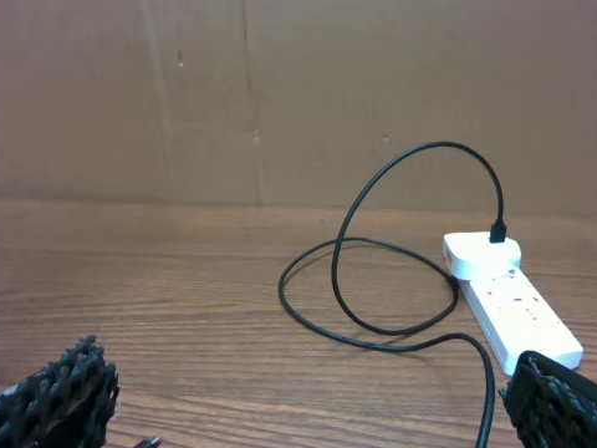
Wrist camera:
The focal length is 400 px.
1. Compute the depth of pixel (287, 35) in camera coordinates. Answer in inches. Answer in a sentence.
The estimated depth of pixel (287, 35) from the camera is 21.2 inches.
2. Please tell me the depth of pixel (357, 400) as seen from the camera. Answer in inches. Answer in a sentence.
From the viewpoint of this photo, pixel (357, 400) is 12.1 inches away.
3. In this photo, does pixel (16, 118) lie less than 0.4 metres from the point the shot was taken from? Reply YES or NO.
NO
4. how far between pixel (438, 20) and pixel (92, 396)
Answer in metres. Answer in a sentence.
The Euclidean distance from pixel (438, 20) to pixel (92, 396) measures 0.553 metres.
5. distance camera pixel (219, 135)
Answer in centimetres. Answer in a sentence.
The z-distance from the camera to pixel (219, 135) is 61.6 centimetres.
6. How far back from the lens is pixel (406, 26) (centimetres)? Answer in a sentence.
The z-distance from the camera to pixel (406, 26) is 50.8 centimetres.
